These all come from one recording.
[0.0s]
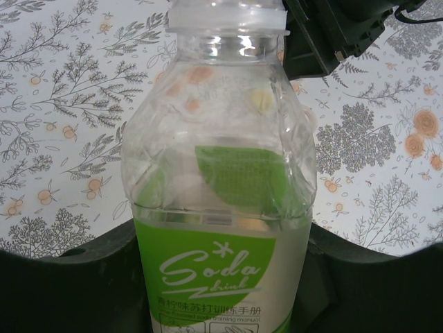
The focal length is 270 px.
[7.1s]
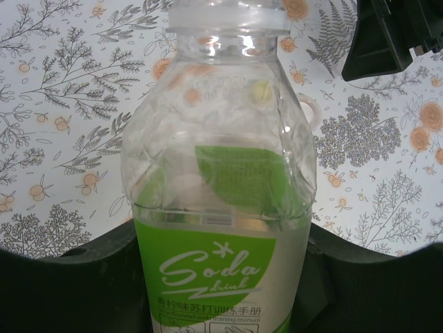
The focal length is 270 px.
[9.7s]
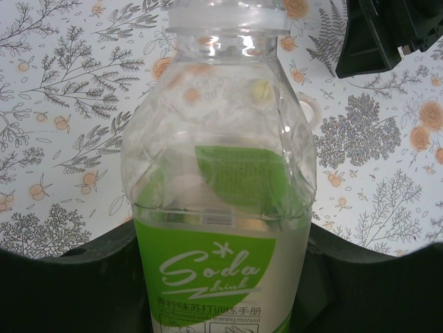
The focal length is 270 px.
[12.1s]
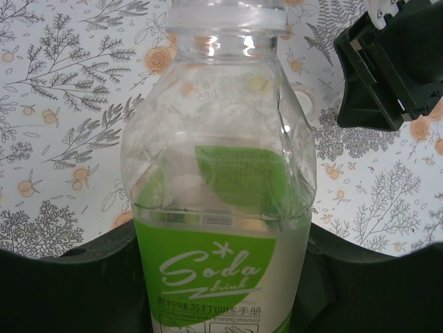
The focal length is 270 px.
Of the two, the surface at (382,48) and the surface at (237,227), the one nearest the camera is the surface at (237,227).
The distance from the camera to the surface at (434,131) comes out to 0.350 m.
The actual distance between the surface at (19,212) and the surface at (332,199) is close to 0.317 m.
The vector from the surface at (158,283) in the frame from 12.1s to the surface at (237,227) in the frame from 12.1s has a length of 0.030 m.
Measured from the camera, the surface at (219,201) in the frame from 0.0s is 0.079 m away.
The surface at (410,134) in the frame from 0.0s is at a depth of 0.364 m.
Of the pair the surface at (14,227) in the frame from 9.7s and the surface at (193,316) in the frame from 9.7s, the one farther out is the surface at (14,227) in the frame from 9.7s.
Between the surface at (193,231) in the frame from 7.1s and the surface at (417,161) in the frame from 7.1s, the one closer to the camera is the surface at (193,231) in the frame from 7.1s.
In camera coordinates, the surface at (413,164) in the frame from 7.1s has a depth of 0.344 m.
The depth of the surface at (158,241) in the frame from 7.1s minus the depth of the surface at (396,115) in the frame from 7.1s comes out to -0.273 m.
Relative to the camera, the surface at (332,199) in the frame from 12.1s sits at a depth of 0.307 m.
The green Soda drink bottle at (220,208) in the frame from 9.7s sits 0.073 m from the camera.
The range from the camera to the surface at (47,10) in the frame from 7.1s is 0.281 m.
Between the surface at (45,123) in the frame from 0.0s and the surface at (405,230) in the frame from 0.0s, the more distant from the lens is the surface at (405,230) in the frame from 0.0s.
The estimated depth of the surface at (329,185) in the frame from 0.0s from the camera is 0.327 m.
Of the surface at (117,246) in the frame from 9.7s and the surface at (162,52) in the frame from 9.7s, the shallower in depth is the surface at (117,246) in the frame from 9.7s.
